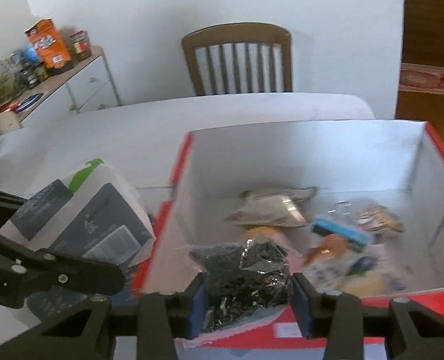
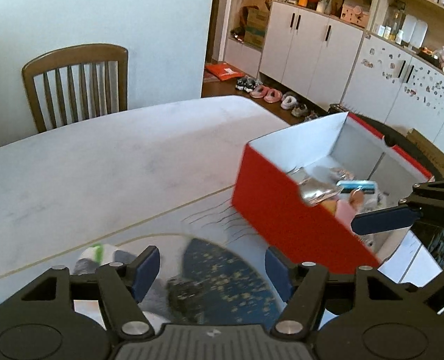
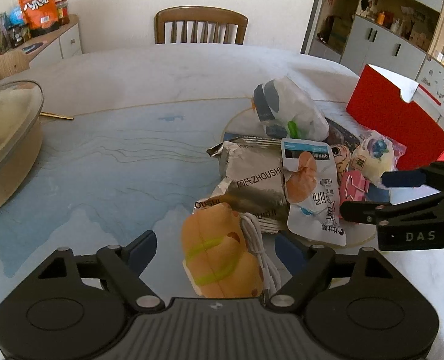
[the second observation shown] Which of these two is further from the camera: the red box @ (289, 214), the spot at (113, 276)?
The red box @ (289, 214).

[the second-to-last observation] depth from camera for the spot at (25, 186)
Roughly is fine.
Around 0.34 m.

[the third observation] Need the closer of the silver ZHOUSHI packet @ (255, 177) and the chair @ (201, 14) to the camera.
The silver ZHOUSHI packet.

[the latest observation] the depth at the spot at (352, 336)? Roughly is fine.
Around 0.04 m.

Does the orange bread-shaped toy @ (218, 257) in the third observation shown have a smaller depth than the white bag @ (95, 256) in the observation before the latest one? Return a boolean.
True

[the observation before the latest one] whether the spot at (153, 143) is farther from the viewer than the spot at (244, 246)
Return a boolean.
True

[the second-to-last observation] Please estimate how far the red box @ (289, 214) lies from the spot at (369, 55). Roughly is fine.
Around 1.90 m.

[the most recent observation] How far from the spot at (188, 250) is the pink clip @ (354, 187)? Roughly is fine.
Around 0.18 m.

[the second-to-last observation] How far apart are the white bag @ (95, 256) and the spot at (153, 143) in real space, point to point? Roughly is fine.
Around 0.27 m.

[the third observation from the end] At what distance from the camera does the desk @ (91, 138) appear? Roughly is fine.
Around 0.65 m.

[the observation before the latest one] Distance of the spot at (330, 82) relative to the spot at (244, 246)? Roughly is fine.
Around 2.03 m.

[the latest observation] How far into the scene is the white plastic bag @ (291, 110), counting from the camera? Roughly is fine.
Around 0.22 m.

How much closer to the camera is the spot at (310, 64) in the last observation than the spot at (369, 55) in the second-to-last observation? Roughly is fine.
1.02 m.

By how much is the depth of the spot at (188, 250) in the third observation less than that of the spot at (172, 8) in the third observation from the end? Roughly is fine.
0.98 m.

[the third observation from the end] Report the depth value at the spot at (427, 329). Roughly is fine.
Around 0.07 m.

